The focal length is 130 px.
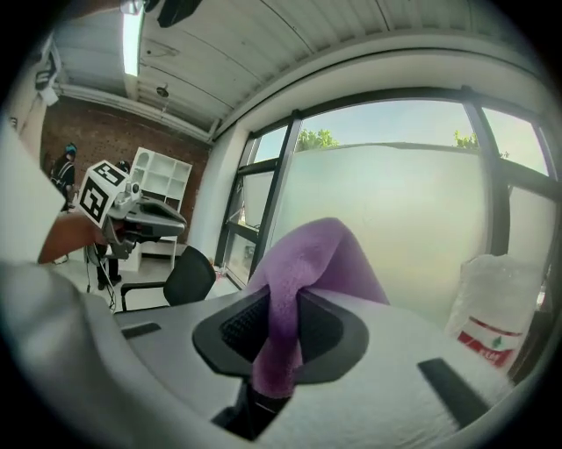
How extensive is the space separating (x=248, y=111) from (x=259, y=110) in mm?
291

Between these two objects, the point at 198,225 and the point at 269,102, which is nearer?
the point at 269,102

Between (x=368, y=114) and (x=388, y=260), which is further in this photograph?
(x=368, y=114)

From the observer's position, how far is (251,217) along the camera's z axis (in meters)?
1.699

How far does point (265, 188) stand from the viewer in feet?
5.121

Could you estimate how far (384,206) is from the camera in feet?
2.341

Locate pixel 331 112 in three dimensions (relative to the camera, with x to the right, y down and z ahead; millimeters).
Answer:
(501, -1109, 1075)

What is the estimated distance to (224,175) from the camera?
1.812 metres

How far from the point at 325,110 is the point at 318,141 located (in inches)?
15.10

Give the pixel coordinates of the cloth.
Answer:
[308, 263]

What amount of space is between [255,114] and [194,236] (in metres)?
2.193

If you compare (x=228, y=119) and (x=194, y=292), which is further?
(x=228, y=119)

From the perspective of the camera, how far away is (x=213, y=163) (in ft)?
6.885

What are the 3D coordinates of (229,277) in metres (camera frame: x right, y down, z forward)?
(-0.722, 0.770, 1.676)

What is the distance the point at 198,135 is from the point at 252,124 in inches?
46.22

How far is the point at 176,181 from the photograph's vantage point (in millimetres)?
1984

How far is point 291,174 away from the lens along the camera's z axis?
1.280m

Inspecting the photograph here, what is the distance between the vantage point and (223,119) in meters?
2.050
